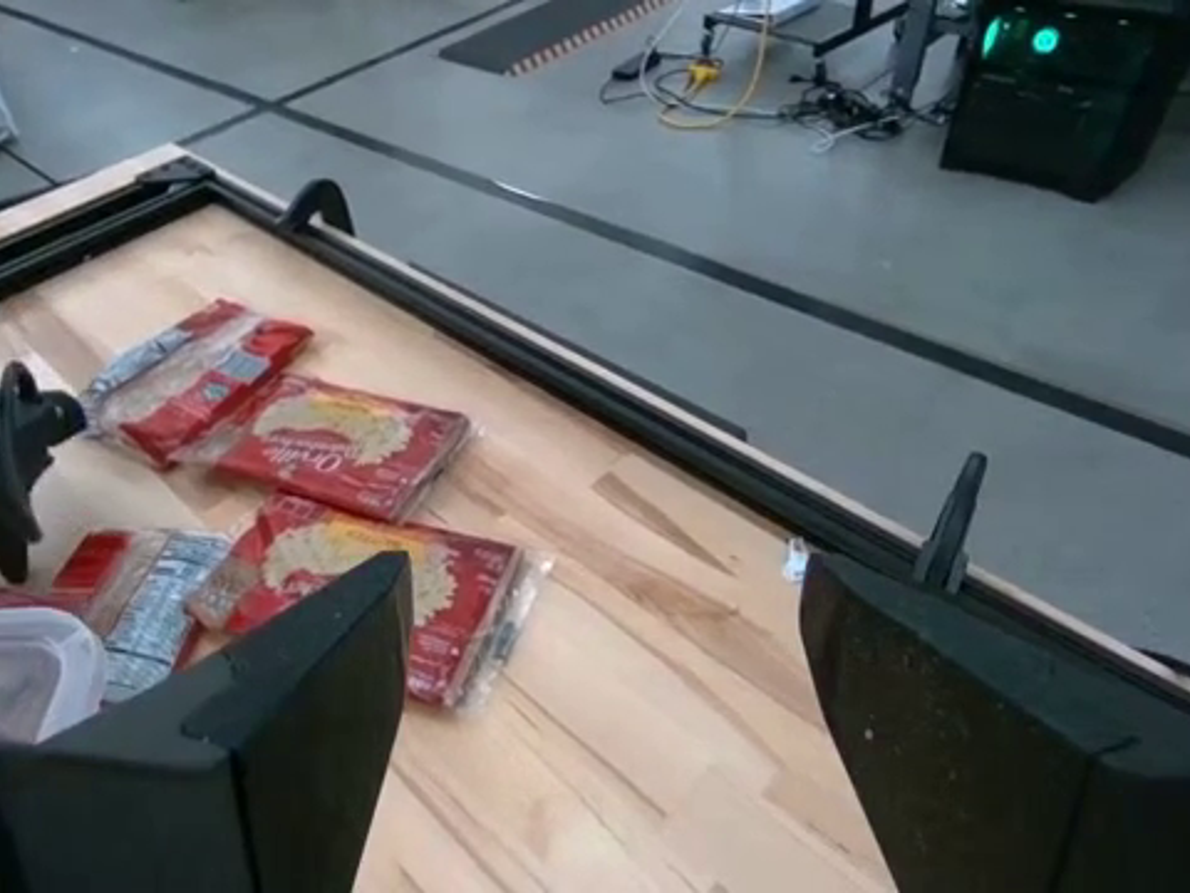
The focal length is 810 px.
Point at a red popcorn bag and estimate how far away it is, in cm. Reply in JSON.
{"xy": [167, 388], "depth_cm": 60.9}
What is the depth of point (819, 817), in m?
0.368
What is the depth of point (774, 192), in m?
2.625
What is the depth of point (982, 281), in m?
2.201
